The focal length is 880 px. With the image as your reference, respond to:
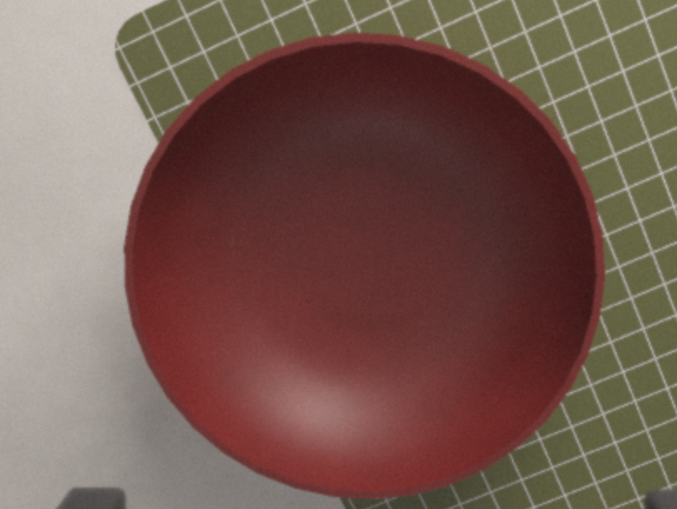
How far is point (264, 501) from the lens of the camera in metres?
0.377

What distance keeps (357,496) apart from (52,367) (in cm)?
13.9

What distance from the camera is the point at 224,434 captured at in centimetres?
32.3

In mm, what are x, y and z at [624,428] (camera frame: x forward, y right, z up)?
(356, 118, -72)

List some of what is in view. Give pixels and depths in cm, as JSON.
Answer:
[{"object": "bowl", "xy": [364, 266], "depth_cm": 34.5}]

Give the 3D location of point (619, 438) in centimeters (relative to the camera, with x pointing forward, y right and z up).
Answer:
(35.8, 11.6, -7.6)

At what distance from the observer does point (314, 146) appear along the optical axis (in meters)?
0.334

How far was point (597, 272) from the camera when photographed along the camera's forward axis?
0.964ft

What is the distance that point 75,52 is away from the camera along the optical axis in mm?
340

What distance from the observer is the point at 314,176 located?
0.338 metres

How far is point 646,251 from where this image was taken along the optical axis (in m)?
0.339

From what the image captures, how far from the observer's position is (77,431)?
1.233 ft

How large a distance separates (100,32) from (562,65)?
0.564 feet
